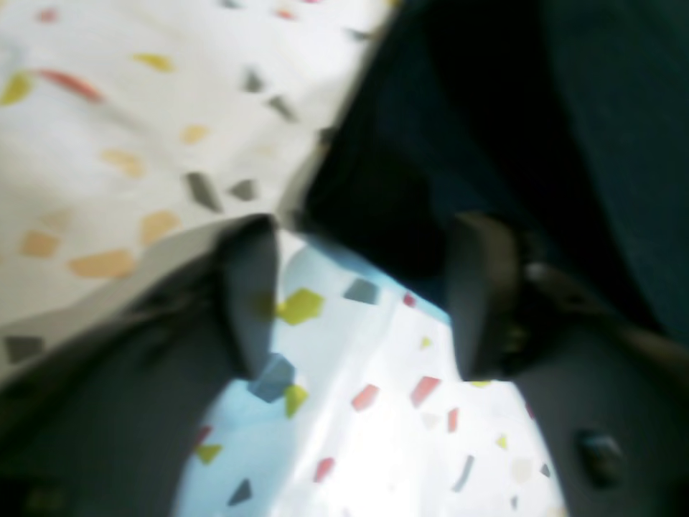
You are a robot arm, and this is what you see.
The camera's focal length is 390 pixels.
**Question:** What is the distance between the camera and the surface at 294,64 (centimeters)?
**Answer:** 11.9 centimeters

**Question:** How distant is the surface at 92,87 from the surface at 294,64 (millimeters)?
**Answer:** 53 millimeters

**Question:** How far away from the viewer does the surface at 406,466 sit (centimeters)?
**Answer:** 12.9 centimeters

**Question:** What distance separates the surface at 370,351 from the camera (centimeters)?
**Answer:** 12.5 centimeters

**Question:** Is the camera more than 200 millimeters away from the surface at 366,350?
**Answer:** no

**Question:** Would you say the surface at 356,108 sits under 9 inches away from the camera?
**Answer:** yes

